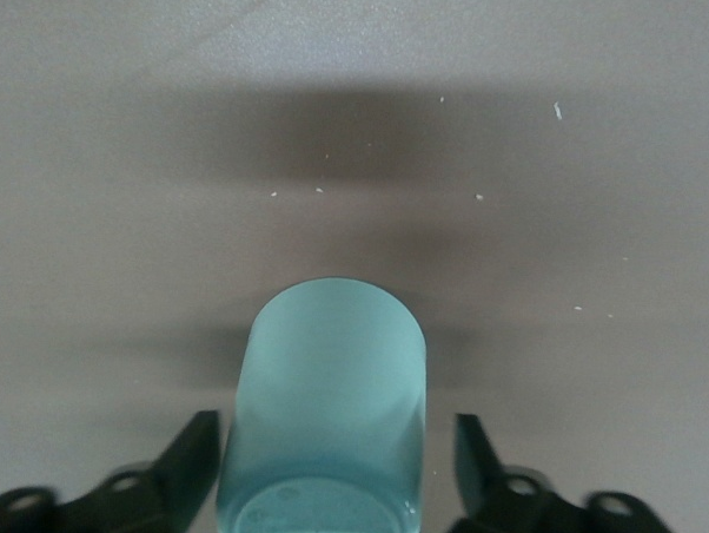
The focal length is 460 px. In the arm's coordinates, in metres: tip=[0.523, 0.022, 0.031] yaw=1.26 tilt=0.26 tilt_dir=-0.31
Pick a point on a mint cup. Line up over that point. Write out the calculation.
Mint cup: pixel (323, 461)
Going straight down, the gripper lands at: (345, 369)
Gap right in the image ≈ -0.001 m
Gap up in the image ≈ 0.030 m (as if seen from straight overhead; perspective puts the point's pixel below the landing spot)
Image right, in the arm's axes = (cos(yaw), sin(yaw)) = (cos(1.26), sin(1.26)) = (0.306, 0.952)
Image up, in the arm's axes = (-sin(yaw), cos(yaw)) = (-0.952, 0.306)
Move = gap right × image right + gap up × image up = -0.001 × (0.306, 0.952) + 0.030 × (-0.952, 0.306) = (-0.029, 0.008) m
Goal = tip + move = (0.523, 0.022) + (-0.029, 0.008) = (0.494, 0.030) m
Length of the move = √((-0.029)² + 0.008²) = 0.030 m
Lined up before moving (within 0.02 m)? 0.030 ≥ 0.02, so no
